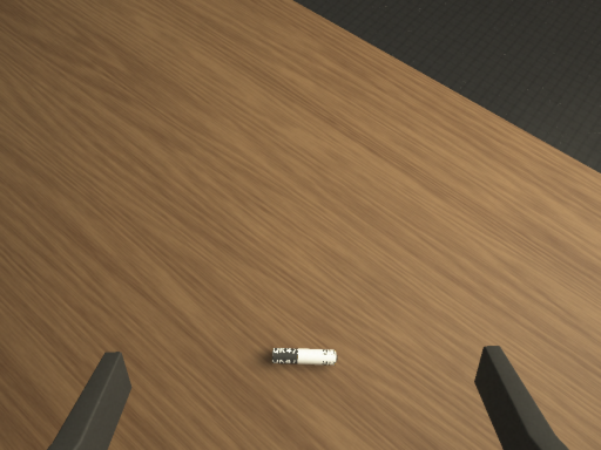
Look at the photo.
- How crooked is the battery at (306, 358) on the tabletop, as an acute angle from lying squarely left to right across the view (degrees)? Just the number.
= 2
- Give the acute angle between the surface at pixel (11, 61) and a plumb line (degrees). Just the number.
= 90
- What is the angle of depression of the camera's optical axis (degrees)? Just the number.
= 63
